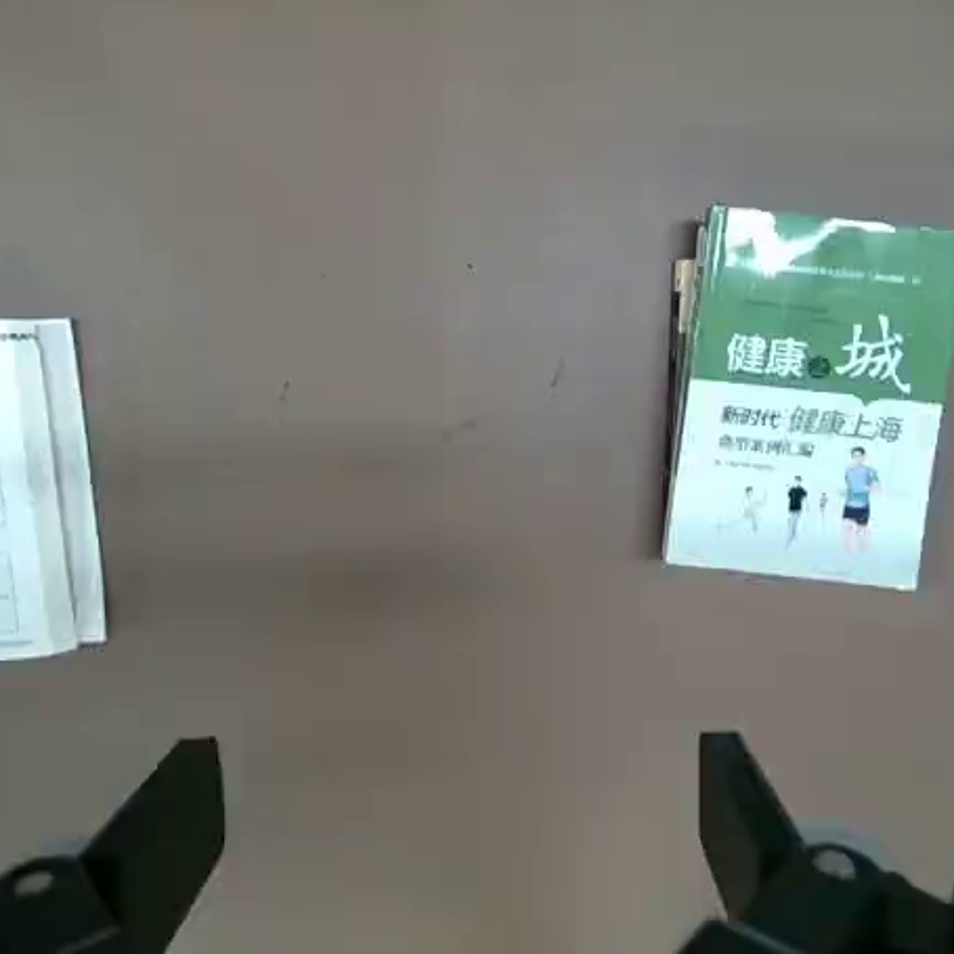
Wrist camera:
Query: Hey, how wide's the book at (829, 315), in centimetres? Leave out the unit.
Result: 17.4
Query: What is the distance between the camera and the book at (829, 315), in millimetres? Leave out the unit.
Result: 529
